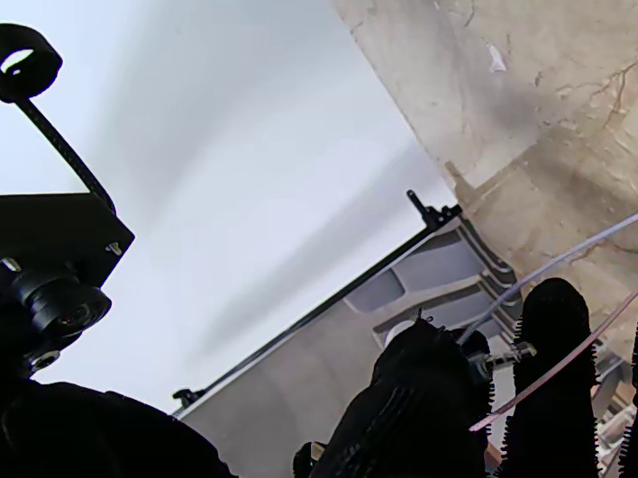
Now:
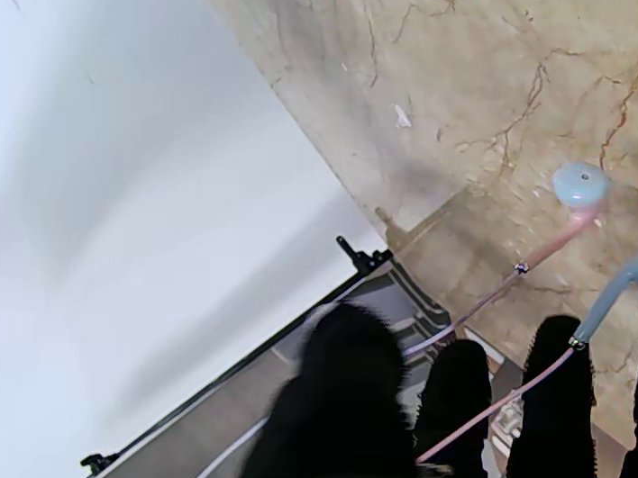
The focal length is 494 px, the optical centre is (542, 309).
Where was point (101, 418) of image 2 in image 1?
[187, 359]
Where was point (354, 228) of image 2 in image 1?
[423, 182]
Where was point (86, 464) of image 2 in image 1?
[177, 397]
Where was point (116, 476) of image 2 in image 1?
[205, 409]
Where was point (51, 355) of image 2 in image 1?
[144, 294]
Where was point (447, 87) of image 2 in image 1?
[558, 23]
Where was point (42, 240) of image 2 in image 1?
[135, 186]
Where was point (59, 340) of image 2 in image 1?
[150, 281]
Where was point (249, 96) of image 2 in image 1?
[322, 46]
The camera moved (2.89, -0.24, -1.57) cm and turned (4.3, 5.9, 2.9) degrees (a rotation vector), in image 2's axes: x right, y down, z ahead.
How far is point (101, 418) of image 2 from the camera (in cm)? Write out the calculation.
In image 1: (187, 359)
Lens distortion: small
With the camera's turn undone = (187, 359) rotated by (-4.3, -5.9, -2.9) degrees = (102, 424)
Disparity in y = 424 - 418 = 6 px, too small to triangulate
Estimated depth ≈ 140.7 cm
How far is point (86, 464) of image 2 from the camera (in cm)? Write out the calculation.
In image 1: (177, 397)
Lens distortion: too large to triangulate
Estimated depth ≈ 83.0 cm
